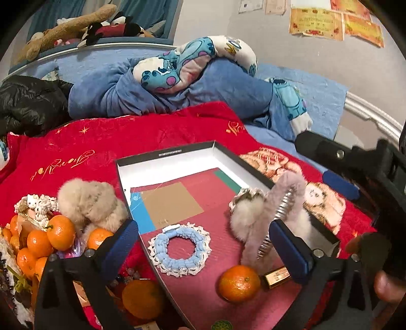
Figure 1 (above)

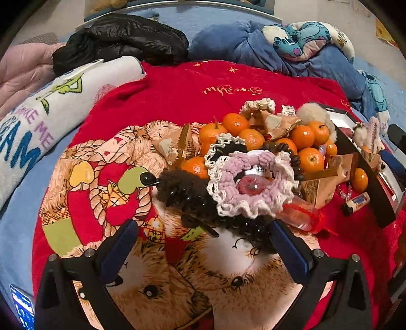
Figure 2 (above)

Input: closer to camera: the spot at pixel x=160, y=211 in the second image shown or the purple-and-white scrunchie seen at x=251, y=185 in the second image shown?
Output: The purple-and-white scrunchie seen at x=251, y=185 in the second image shown.
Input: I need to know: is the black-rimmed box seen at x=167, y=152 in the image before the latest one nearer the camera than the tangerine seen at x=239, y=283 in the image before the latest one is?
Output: No.
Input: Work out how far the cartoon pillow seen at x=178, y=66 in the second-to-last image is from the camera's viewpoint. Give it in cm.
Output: 52.6 cm.
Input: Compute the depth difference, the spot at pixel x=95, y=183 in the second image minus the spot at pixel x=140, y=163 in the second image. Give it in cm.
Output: -3.5 cm.
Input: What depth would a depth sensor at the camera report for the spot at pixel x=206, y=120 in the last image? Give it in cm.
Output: 23.9 cm.
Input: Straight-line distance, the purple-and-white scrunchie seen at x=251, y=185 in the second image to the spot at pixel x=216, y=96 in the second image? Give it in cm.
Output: 26.3 cm.
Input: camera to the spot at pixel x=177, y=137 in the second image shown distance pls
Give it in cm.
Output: 14.7 cm.
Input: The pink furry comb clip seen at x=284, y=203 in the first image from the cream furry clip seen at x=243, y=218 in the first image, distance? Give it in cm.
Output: 4.9 cm.
